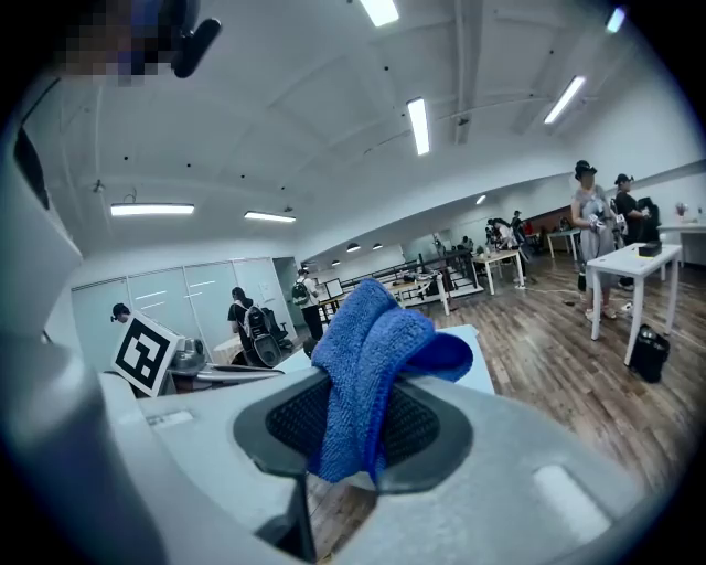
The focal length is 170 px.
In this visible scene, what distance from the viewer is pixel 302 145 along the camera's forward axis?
2.353 metres

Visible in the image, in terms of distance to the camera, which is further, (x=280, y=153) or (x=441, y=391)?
(x=280, y=153)

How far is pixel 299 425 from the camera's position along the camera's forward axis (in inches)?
2.66

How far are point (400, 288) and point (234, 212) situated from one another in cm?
409.3

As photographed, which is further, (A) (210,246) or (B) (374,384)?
(A) (210,246)

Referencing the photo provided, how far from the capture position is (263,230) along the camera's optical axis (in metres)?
4.024

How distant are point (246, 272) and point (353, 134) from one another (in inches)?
141.77

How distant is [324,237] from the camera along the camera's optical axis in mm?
4393

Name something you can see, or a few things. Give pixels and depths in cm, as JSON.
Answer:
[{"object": "cloth", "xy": [375, 360], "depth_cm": 9.0}]

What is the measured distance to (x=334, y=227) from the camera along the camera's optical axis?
420.7 centimetres

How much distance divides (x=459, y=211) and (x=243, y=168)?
528.1cm

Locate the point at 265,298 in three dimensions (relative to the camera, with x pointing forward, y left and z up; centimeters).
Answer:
(367.1, 214.1, -36.3)

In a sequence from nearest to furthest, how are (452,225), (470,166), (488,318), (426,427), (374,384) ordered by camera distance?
(426,427) → (374,384) → (488,318) → (470,166) → (452,225)

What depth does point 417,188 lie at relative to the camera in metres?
3.311

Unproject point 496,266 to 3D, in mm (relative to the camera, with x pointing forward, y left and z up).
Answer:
(3612, -3728, 443)

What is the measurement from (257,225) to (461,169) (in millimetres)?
5034

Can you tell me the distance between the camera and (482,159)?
8.599 feet

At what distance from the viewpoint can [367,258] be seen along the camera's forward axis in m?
5.425
